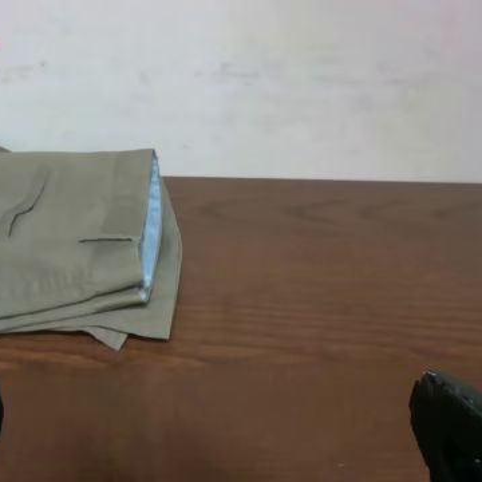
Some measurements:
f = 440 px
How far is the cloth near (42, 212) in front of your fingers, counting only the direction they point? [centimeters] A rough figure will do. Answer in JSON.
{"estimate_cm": 30}
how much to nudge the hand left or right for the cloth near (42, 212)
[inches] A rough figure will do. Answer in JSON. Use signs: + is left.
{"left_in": 6}
